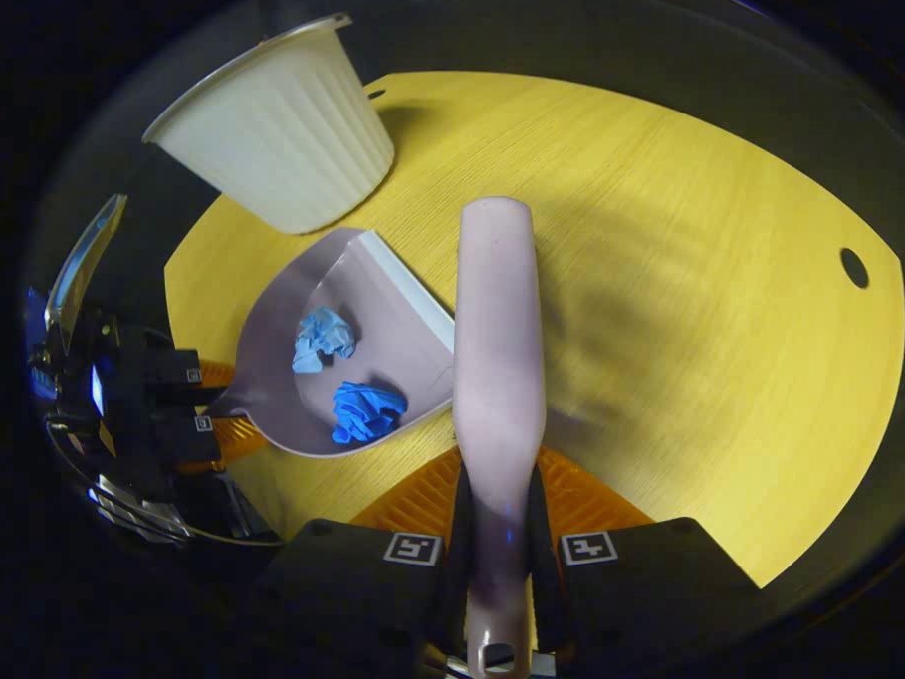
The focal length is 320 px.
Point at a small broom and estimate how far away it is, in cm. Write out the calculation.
Location: (499, 340)
Endpoints: (457, 438), (542, 438)
Size in pixels = 542 - 457 = 85 px
Physical size: about 3.1 cm
Distance = focal length * physical size / size in pixels = 320 * 3.1 / 85 = 11.7 cm
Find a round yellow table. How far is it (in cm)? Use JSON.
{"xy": [700, 311], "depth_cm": 20.1}
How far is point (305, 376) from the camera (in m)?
0.239
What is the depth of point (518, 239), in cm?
13.4
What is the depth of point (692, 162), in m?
0.224
